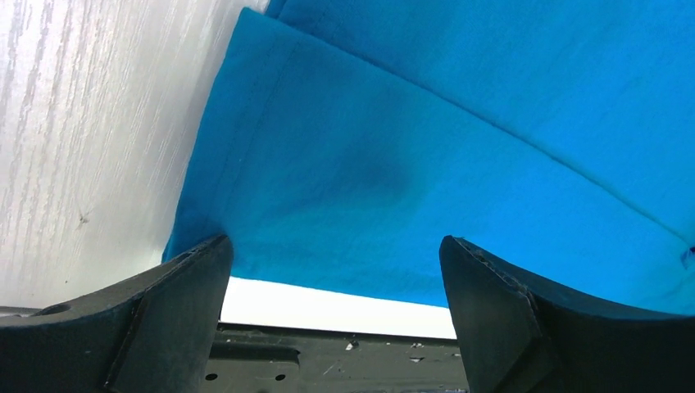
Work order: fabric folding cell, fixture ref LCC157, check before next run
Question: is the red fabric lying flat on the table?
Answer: The fabric is blue, not red.

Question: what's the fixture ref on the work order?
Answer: LCC157

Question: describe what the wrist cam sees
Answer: A piece of blue fabric, possibly a garment, is spread on a pale surface, with a hem or fold line running diagonally across it. Two dark gripper fingers come in from the bottom of the frame. A dark strip with some holes in it is visible past the edge of the surface.

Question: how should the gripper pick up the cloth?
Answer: Pinch a free edge gently and lift slowly so it doesn't slip or bunch up.

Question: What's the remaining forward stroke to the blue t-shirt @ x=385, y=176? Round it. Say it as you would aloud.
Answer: three centimetres

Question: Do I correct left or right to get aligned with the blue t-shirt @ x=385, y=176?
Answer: right

